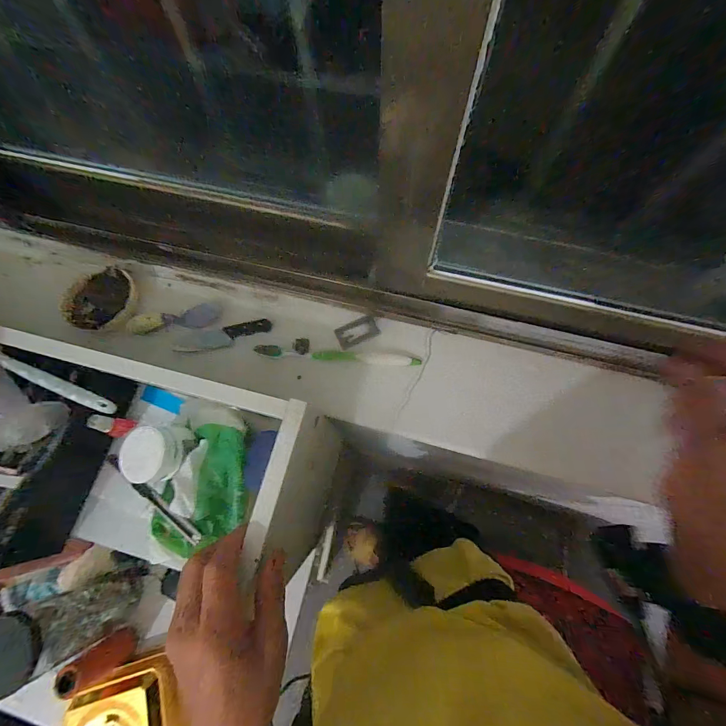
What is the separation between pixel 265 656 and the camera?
22.6 centimetres

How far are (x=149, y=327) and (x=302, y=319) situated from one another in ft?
0.559

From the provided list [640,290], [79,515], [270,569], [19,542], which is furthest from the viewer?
[640,290]

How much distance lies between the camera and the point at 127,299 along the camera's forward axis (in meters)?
0.399

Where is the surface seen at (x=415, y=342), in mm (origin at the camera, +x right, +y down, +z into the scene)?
(59, -23, 381)

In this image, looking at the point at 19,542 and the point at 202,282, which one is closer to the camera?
the point at 19,542

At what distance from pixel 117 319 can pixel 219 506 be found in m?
0.245

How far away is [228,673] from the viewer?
210mm

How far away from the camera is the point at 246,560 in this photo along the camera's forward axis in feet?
0.806

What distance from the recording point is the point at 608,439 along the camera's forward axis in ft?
1.119

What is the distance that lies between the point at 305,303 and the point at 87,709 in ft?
2.012

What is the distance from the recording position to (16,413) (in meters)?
0.317

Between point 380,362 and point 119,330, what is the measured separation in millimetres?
296

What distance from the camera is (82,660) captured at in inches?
17.42

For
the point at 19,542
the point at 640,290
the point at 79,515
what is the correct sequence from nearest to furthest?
the point at 19,542
the point at 79,515
the point at 640,290

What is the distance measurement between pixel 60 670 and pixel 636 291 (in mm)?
886

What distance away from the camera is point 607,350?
34.5cm

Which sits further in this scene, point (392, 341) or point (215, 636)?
point (392, 341)

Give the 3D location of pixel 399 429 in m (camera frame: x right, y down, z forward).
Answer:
(0.040, 0.072, 0.367)

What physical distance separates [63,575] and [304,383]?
50.3 centimetres

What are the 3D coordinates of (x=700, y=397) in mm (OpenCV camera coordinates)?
(299, 30, 299)

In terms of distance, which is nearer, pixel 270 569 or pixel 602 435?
pixel 270 569

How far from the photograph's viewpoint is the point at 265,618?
235mm
